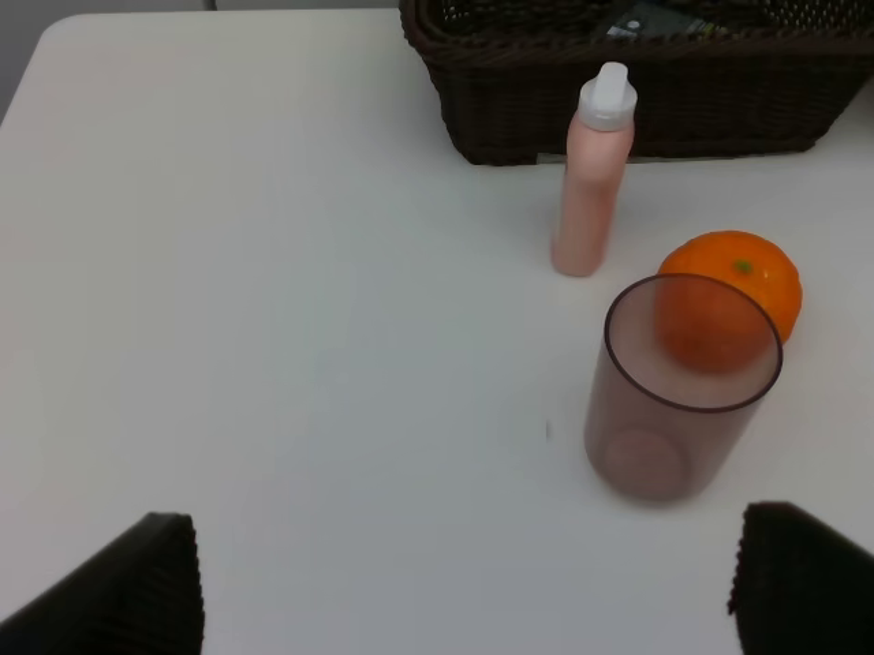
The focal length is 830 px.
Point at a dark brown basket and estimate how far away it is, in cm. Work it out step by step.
Pixel: (762, 88)
Edge pixels: (433, 82), (863, 82)
Span in the image = 863 - 433 = 430 px
Real span ≈ 24.9 cm
Depth = focal length * real span / span in the image = 830 * 24.9 / 430 = 48.1 cm
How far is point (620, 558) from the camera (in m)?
0.388
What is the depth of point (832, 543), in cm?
9.7
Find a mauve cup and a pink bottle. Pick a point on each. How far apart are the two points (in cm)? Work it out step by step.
Mauve cup: pixel (690, 360), depth ≈ 37.9 cm
Pink bottle: pixel (602, 126), depth ≈ 41.2 cm
Gap in the image plane ≈ 11.9 cm
Depth gap = 41.2 - 37.9 = 3.3 cm
Total distance = sqrt(gap in the image plane^2 + depth gap^2) = sqrt(11.9^2 + 3.3^2) = 12.3 cm
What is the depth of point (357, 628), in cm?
36.9
